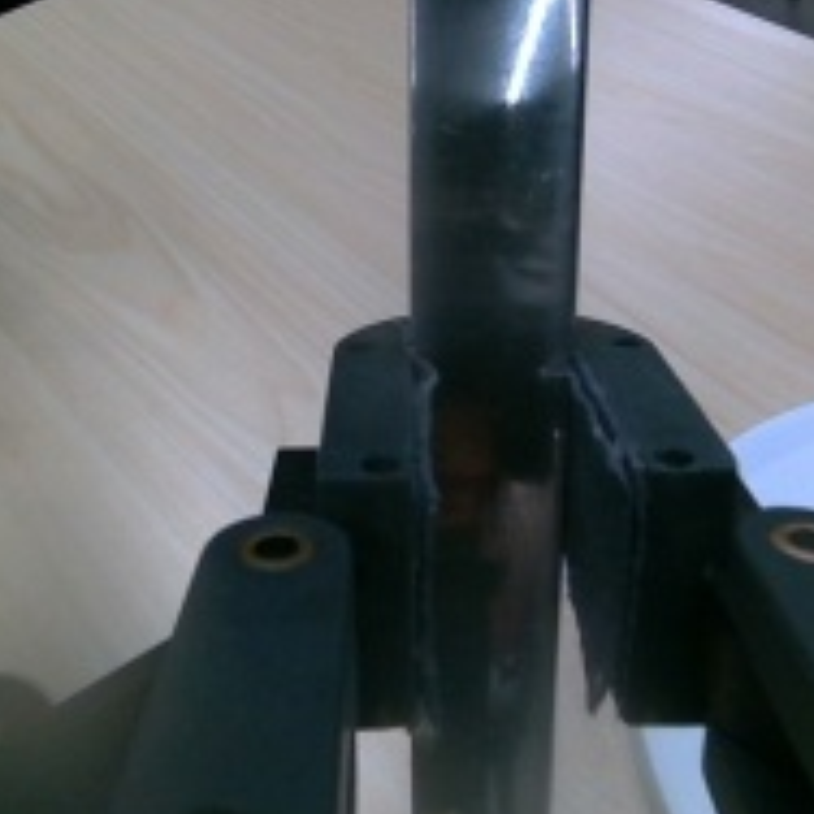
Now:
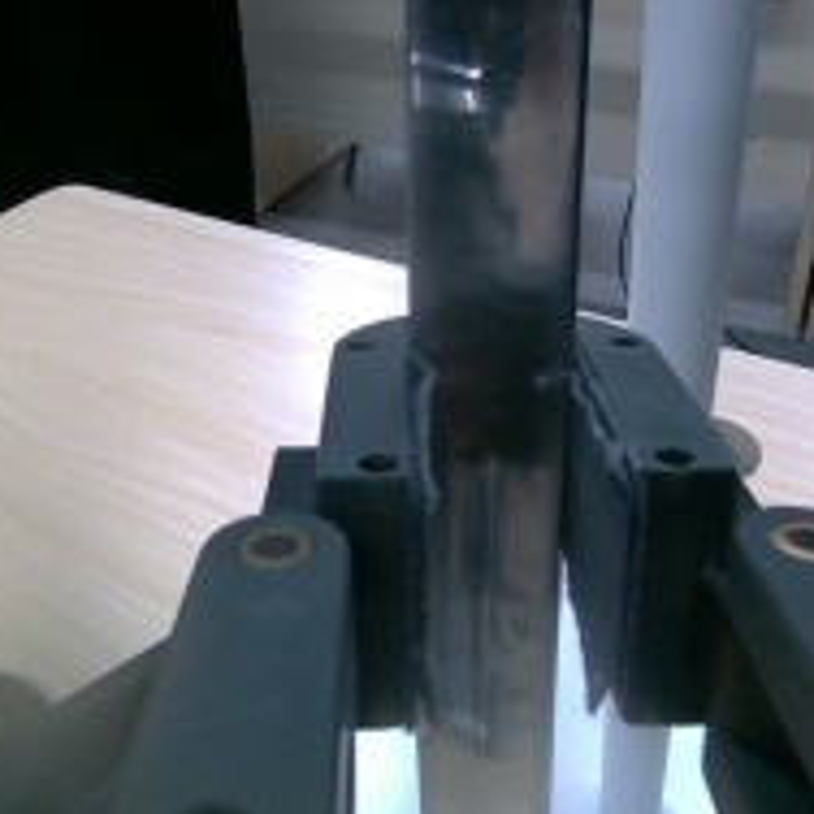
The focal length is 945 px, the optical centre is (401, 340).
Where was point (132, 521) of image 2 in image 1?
hidden
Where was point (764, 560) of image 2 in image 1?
on the gripper
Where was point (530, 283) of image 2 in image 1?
moved
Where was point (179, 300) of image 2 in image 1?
hidden
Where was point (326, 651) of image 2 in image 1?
on the gripper
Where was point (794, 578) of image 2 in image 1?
on the gripper
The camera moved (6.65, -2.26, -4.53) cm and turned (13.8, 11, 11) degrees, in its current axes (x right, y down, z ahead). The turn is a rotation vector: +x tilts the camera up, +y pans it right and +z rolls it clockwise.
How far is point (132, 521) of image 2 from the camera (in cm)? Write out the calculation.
Same point in image 1: hidden, so can't triangulate
Estimated depth ≈ 43.5 cm
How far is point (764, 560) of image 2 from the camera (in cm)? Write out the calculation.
Same point in image 1: it moves with the camera, so can't triangulate
Estimated depth ≈ 6.8 cm
